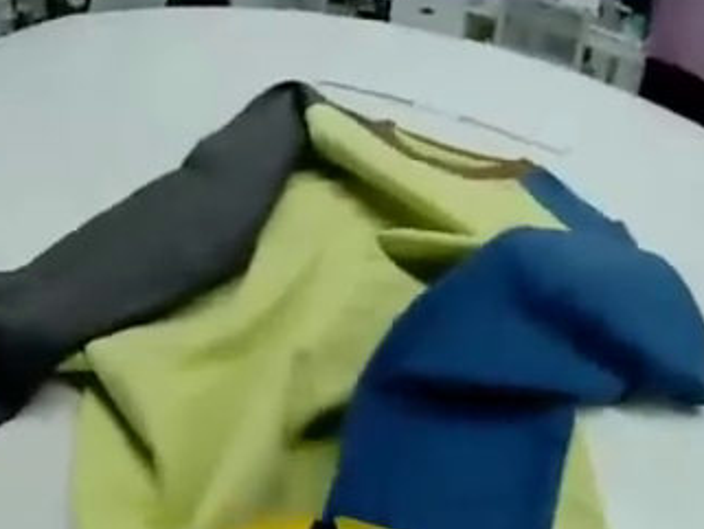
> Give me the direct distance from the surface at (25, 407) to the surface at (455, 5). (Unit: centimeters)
245.5 cm.
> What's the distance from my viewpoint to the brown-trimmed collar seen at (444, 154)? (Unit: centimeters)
35.7 cm.
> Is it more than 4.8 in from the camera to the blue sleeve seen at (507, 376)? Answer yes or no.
Yes.
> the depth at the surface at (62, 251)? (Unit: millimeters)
205 mm.
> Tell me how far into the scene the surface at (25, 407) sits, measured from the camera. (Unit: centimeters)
14.8 cm.
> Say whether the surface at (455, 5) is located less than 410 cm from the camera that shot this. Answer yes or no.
Yes.
